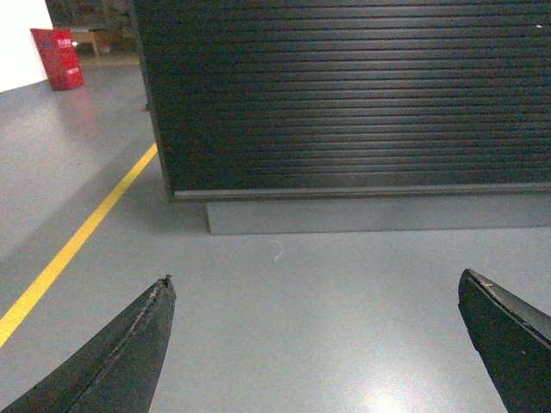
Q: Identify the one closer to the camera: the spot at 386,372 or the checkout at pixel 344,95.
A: the spot at 386,372
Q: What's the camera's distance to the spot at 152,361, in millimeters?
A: 86 millimeters
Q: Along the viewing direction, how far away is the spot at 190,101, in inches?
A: 33.7 inches
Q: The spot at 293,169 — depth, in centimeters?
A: 94.3 centimeters
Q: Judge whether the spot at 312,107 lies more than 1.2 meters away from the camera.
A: no
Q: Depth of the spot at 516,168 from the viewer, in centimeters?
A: 102.3 centimeters
